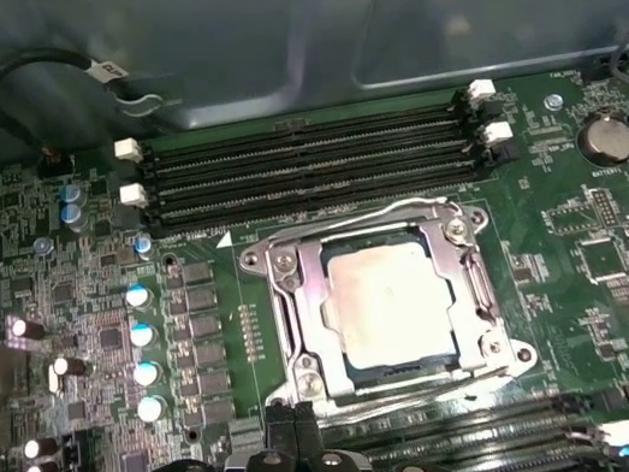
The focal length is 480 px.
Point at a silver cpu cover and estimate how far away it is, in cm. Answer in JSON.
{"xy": [390, 320], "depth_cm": 17.5}
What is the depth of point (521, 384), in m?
0.175
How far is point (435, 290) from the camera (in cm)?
17.9
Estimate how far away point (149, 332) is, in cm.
17.3
